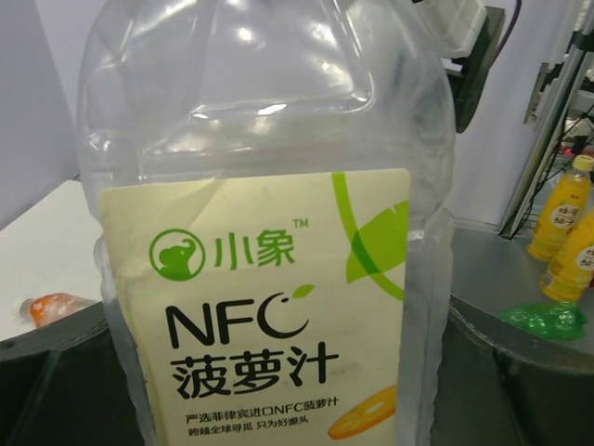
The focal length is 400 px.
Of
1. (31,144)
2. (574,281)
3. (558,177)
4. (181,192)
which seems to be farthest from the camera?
(31,144)

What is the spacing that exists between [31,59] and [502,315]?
103.0 cm

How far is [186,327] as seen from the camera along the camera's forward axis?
2.69 inches

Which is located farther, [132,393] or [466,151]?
[466,151]

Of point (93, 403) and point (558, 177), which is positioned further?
point (558, 177)

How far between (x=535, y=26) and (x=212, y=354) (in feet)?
2.73

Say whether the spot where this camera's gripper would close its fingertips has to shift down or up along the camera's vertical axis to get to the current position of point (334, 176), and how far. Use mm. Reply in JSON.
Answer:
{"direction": "up", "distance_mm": 26}

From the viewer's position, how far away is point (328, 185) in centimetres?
6.4

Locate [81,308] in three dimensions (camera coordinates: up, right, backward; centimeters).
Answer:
(-12.6, -31.7, -59.6)

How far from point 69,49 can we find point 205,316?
40.05 inches

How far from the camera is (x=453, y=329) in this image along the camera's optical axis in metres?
0.09

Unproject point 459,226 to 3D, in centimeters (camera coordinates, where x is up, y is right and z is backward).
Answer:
(-0.7, 36.7, -89.0)

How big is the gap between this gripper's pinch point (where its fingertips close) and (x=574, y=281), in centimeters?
71.0

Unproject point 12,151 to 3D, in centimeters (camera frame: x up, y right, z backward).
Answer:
(14.4, -57.7, -82.8)

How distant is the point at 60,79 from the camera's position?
92.3 cm

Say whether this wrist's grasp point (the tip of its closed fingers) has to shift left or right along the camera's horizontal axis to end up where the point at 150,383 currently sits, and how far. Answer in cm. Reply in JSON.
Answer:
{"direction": "left", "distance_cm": 2.7}

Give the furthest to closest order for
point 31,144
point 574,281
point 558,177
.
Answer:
point 31,144 → point 558,177 → point 574,281

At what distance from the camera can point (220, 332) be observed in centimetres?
6.9

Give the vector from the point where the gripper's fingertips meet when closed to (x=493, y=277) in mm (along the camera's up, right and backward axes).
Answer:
(-86, 381, -612)

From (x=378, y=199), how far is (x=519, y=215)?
890mm

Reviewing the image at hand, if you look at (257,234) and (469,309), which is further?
(469,309)

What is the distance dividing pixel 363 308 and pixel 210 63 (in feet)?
0.16

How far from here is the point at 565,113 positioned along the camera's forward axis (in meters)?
0.71

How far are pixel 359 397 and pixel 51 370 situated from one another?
5.6cm

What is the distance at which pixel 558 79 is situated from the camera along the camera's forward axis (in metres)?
0.69

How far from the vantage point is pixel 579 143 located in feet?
3.93

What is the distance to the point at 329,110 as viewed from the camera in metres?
0.07
